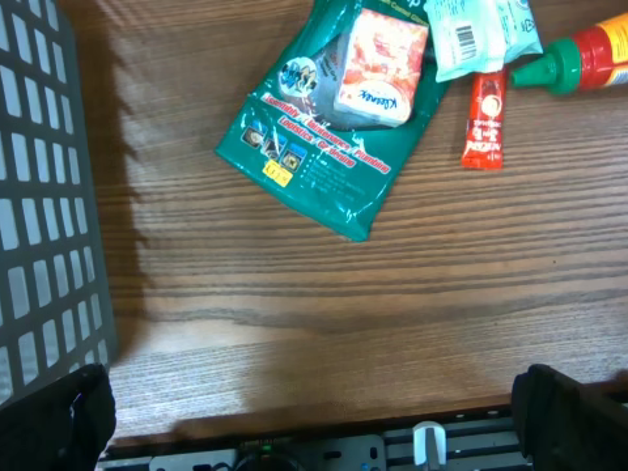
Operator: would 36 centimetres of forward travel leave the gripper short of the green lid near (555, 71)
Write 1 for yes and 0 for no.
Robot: 0
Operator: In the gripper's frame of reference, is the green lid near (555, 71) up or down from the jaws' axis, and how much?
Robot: Up 4.5 centimetres
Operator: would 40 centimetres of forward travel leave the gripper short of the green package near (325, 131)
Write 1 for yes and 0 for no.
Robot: 0
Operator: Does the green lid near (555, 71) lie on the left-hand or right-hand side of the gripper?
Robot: Right
